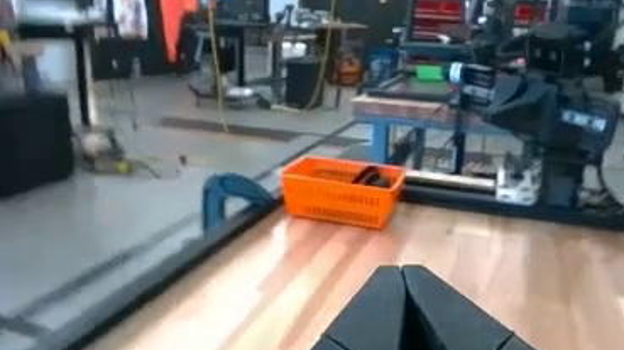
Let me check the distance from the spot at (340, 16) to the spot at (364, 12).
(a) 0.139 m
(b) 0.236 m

(b) 0.236 m

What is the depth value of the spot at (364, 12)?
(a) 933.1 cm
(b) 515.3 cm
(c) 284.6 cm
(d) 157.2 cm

(b) 515.3 cm

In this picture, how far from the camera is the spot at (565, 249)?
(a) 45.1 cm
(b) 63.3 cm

(b) 63.3 cm

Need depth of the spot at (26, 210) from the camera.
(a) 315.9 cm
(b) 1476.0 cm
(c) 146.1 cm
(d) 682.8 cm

(a) 315.9 cm

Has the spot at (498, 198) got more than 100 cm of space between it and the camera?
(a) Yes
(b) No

(b) No

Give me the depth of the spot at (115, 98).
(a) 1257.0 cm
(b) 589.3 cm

(b) 589.3 cm

